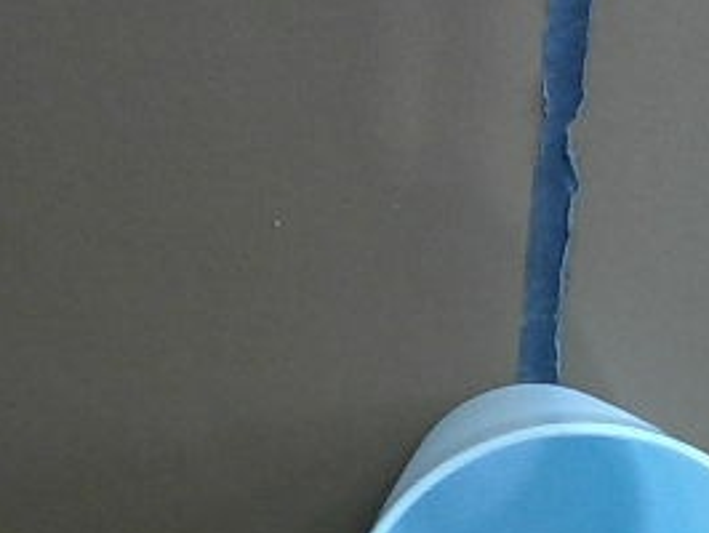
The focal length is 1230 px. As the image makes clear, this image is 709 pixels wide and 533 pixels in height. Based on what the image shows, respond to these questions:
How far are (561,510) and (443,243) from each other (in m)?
0.063

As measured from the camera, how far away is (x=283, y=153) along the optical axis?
0.264 m

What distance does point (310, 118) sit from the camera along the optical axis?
263mm

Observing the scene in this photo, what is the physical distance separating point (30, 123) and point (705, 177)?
14.4 centimetres

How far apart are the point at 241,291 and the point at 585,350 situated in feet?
0.248

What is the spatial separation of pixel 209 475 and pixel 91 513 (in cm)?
2.7

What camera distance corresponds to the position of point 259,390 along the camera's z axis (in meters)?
0.270

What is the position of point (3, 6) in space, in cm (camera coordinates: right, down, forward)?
(-7.3, -5.5, 26.4)

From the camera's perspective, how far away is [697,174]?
26.0cm

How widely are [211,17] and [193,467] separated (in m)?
0.097

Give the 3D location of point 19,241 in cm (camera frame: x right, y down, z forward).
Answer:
(-7.2, -0.5, 26.9)

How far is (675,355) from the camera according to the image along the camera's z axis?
26.5 cm

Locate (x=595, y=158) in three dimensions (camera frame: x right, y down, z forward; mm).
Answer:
(52, -23, 261)

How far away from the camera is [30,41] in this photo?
26.4 centimetres

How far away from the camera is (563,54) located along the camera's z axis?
25.9 centimetres

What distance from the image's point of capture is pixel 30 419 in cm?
27.3

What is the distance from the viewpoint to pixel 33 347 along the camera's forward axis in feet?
0.891

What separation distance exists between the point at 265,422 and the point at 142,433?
27 millimetres
